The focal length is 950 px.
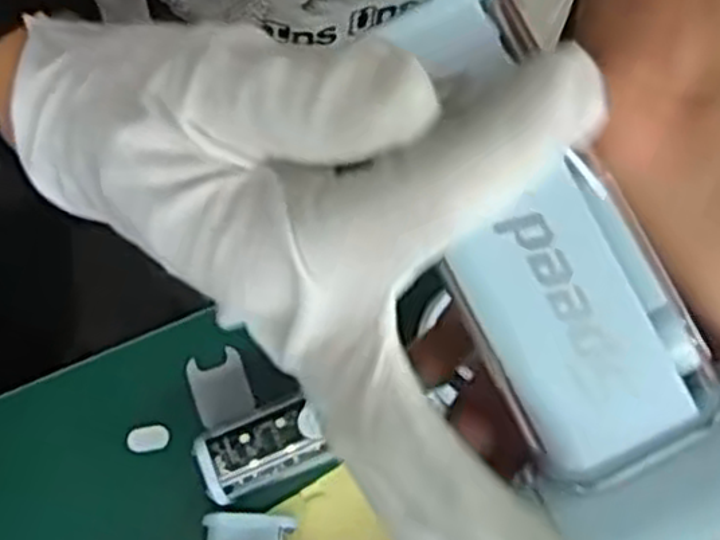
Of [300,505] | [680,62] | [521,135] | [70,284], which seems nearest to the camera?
[521,135]

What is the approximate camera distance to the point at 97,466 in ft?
1.37

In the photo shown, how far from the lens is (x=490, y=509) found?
17.6 cm

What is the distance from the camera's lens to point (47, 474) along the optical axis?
42.1 cm

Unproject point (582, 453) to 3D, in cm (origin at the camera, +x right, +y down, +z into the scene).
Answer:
(4.5, 3.7, 19.6)

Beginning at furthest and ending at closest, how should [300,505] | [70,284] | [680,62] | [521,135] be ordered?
[70,284]
[300,505]
[680,62]
[521,135]

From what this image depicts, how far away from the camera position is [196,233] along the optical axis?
0.19 meters

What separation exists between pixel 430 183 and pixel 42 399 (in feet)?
1.01

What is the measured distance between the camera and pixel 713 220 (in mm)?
195

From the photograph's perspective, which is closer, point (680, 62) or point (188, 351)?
point (680, 62)

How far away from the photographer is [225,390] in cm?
42.5

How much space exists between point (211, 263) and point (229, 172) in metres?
0.02

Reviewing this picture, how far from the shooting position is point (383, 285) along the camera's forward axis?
19.0cm

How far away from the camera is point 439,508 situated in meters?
0.18

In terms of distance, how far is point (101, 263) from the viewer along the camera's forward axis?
3.730 ft

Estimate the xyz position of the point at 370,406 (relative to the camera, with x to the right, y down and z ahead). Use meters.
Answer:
(0.002, 0.027, 0.188)

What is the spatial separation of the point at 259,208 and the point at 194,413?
0.827ft

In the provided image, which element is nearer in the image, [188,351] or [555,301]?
[555,301]

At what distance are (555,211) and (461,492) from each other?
0.191 ft

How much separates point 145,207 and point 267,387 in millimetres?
240

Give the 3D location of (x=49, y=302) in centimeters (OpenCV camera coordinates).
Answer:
(-36.0, 3.8, 108.8)

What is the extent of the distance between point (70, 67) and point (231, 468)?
0.22 m

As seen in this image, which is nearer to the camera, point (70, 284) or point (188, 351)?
point (188, 351)
